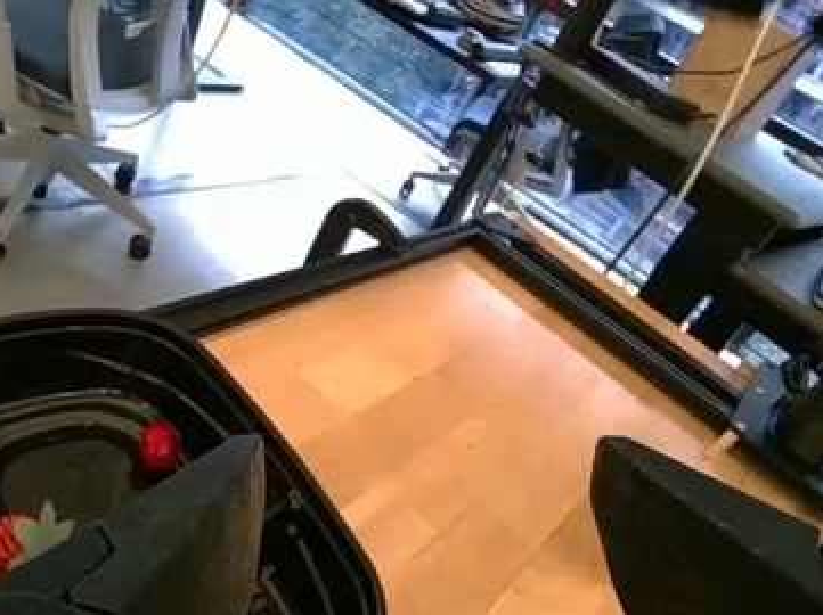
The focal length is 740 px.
Prompt: Tool tip moves 9 centimeters along its heading. Still short of the black tub located at (3, 390) afterwards?
Response: yes

Prompt: My fingers vs the black tub located at (3, 390): how far apart, left to right? In cm, please. Reply in plain English.
Response: About 17.4 centimeters to the left, I think.

Prompt: How far in the gripper's pointing direction does the small red strawberry located at (160, 452) lie beyond the fingertips? In cm, please. Reply in plain English.
Response: 22.5 centimeters.

Prompt: Is the small red strawberry located at (160, 452) on the left or right of the gripper as seen in the photo? Reply in plain English.
Response: For the small red strawberry located at (160, 452), it's left.

